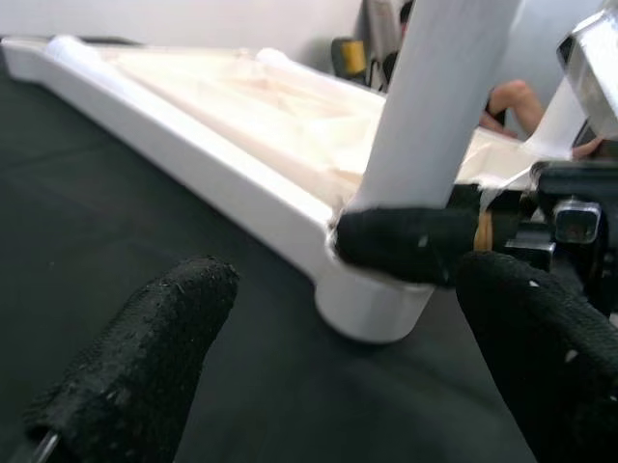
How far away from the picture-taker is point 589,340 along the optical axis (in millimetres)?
61

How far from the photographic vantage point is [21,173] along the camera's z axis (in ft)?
0.937

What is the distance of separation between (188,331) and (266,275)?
0.176 metres

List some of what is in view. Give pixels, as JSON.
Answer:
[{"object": "person", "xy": [507, 95]}]

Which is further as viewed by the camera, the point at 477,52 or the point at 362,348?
the point at 362,348

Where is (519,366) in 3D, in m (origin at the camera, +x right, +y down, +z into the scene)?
(0.042, 0.026, 0.078)

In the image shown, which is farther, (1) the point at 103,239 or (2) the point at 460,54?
(1) the point at 103,239

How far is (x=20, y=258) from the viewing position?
0.218m

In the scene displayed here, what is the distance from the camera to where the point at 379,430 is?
18.2cm

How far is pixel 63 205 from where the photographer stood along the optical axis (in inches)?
10.52

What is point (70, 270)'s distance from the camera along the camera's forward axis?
0.221 metres

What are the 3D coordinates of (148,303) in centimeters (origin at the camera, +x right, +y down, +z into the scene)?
(-2.9, 1.3, 7.0)

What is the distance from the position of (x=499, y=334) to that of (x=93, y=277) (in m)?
0.212

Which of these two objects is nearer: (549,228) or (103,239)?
(549,228)

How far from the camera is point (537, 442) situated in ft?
0.237

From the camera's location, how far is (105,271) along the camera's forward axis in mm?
227
